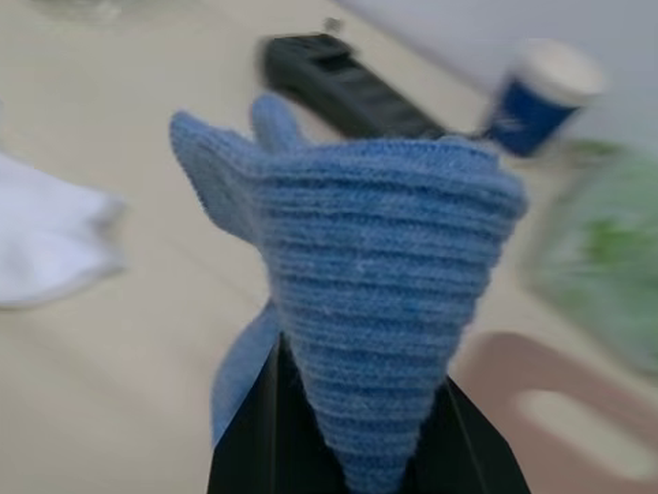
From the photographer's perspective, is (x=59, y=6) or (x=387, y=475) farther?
(x=59, y=6)

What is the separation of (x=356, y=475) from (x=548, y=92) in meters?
0.48

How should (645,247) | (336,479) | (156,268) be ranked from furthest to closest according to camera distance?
1. (645,247)
2. (156,268)
3. (336,479)

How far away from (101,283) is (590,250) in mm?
329

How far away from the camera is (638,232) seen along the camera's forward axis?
0.39 metres

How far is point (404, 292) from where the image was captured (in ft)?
0.19

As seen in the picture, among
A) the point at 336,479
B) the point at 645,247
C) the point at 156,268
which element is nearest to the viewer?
the point at 336,479

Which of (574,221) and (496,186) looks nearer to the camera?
(496,186)

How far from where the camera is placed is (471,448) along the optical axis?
6.4cm

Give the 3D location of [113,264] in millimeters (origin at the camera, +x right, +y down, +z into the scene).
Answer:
(-125, 10, 302)

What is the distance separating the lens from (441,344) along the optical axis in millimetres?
61

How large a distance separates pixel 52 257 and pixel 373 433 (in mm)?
281

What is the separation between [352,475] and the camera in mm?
60

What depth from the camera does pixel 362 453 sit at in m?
0.06

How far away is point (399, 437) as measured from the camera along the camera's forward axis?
6.0 centimetres

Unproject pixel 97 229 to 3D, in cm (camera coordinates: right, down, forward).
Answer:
(-13.9, -1.0, 31.2)

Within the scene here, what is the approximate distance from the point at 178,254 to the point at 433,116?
32.3 centimetres

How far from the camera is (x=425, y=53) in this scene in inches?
24.12

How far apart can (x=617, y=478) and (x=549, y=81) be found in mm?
324

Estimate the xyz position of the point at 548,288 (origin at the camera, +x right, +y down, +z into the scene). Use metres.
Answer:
(0.163, 0.032, 0.408)

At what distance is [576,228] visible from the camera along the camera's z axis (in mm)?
413

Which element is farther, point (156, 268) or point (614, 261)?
point (614, 261)
